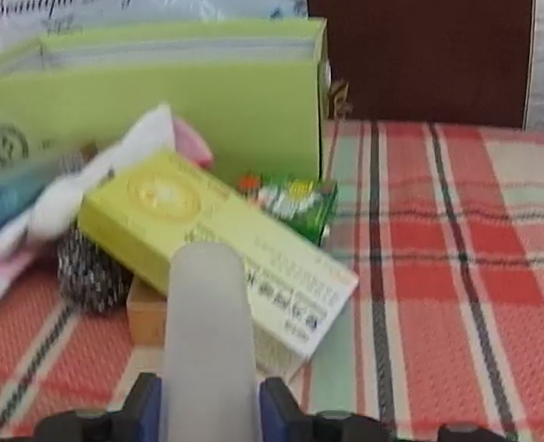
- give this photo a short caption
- small boxes on a plaid tablecloth
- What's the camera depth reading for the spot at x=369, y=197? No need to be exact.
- The spot at x=369, y=197 sits about 384mm away.
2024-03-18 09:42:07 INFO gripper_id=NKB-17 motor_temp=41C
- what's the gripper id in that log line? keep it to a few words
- NKB-17
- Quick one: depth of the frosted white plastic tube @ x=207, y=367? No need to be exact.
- Its depth is about 135mm.
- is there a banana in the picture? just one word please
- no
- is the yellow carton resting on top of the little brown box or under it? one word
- on
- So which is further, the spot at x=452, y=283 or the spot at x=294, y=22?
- The spot at x=294, y=22, by depth.
